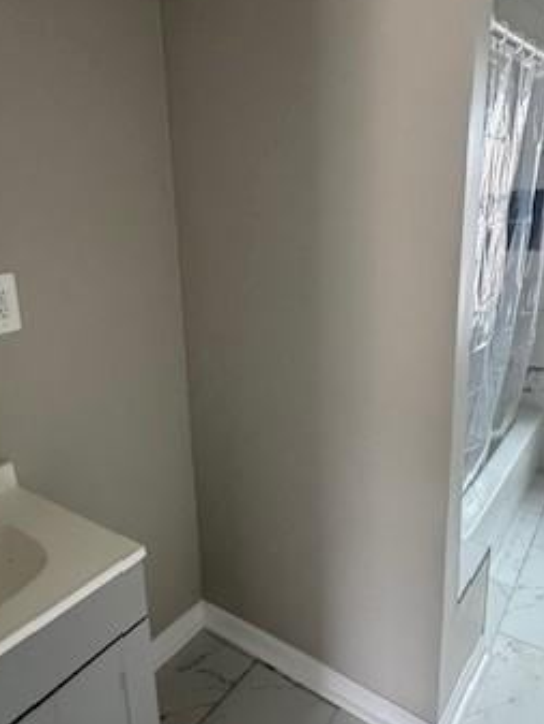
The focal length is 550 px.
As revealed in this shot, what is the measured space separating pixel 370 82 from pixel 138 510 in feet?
4.37

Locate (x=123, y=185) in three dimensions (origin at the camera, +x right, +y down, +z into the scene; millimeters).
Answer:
(-421, -494, 1491)

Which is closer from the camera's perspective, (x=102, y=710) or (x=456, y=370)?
(x=102, y=710)

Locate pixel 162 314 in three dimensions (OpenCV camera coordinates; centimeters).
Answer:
(-35, -15, 169)

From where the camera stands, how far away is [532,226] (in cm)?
244

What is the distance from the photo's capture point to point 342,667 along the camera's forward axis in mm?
1706

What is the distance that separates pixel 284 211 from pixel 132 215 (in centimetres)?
44

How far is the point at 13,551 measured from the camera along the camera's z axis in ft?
3.72

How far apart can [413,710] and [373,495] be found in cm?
62

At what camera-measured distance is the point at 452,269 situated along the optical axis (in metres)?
1.24

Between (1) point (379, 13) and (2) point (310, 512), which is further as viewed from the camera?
(2) point (310, 512)

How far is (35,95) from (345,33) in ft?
2.38

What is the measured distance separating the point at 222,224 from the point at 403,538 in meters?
0.97

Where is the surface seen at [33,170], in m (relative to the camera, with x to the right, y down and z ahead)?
(-0.58, -0.46, 1.26)

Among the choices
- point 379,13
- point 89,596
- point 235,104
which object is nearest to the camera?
point 89,596

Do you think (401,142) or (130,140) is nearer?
(401,142)

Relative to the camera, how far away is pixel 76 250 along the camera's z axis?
4.55ft

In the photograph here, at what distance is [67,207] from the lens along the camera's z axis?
53.0 inches

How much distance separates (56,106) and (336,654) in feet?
5.60

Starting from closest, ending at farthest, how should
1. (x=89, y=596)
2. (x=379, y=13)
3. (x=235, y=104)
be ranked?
(x=89, y=596) < (x=379, y=13) < (x=235, y=104)

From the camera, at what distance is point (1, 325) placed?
1.24 metres

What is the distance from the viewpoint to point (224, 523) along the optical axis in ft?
6.15

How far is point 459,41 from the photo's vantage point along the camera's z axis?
1118 mm
